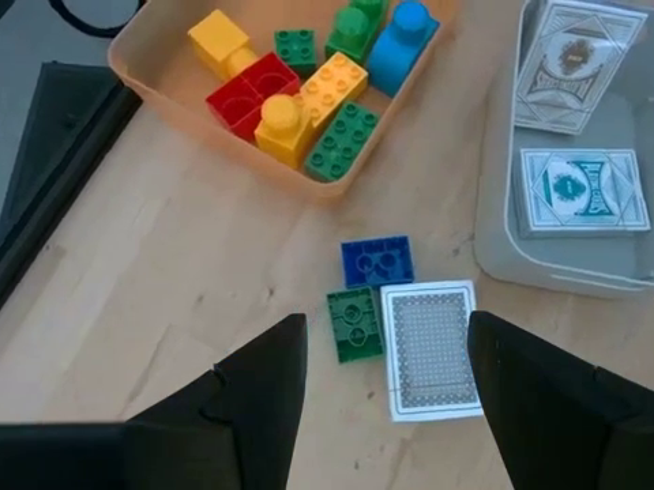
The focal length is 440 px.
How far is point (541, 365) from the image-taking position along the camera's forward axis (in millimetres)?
73

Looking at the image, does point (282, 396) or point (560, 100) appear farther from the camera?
point (560, 100)

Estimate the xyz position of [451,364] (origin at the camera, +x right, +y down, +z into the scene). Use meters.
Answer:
(0.084, 0.081, 0.293)

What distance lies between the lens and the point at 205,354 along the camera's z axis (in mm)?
312

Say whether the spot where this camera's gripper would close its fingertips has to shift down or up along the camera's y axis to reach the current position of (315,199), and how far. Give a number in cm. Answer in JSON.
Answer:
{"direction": "up", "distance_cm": 5.5}

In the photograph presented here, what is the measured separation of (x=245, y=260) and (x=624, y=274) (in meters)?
0.283

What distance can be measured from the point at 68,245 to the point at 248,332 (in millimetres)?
150

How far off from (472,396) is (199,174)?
0.840 ft

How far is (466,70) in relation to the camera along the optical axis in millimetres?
371

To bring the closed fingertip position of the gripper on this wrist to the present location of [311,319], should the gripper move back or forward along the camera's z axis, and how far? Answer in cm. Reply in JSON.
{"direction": "forward", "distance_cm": 20.9}

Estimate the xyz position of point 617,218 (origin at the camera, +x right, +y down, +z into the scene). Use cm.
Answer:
(21.3, -1.9, 31.3)

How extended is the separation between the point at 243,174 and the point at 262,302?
101 mm

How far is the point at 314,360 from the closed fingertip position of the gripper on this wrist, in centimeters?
21.2

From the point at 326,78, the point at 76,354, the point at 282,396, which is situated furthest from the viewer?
the point at 326,78

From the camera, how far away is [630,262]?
12.68 inches

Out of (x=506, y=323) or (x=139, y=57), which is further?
(x=139, y=57)

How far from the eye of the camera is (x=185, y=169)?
0.348m

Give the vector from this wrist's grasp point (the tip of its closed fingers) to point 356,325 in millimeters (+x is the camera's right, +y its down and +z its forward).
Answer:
(5, 34, 185)

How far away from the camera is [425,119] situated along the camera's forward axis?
35.9 centimetres

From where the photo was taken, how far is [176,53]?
357 millimetres

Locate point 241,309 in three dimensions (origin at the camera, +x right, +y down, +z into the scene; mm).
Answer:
(-61, 47, 320)

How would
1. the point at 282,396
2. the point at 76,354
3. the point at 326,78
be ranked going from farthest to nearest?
1. the point at 326,78
2. the point at 76,354
3. the point at 282,396

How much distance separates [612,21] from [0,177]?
1.467 meters

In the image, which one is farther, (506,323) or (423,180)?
(423,180)

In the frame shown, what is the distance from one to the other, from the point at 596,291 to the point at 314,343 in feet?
0.653

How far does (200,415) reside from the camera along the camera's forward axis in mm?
60

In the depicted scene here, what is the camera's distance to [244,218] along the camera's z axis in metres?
0.337
